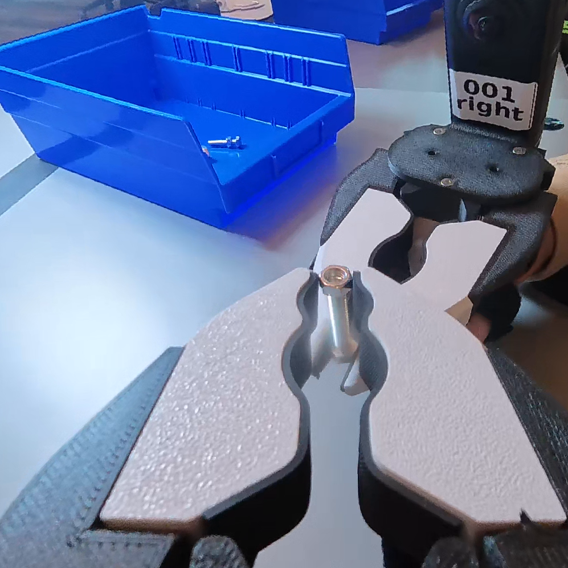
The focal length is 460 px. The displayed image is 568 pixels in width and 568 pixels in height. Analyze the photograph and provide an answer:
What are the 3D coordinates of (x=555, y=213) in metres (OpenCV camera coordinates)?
(0.168, -0.043, 0.266)

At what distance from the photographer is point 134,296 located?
1.168 feet

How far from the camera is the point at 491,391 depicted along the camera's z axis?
8.0 cm

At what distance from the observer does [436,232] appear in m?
0.187

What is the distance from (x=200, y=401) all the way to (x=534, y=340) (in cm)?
26.8

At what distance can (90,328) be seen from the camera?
337mm

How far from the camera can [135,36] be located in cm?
57.9

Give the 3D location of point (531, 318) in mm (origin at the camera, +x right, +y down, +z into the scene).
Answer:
(172, 24, 298)

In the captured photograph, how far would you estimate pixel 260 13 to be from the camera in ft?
3.469

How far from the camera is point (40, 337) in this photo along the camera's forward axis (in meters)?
0.335

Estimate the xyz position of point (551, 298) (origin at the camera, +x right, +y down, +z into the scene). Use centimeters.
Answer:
(19.3, 1.1, 30.9)

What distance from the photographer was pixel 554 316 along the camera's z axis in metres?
0.296

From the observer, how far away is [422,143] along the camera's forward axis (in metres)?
0.221
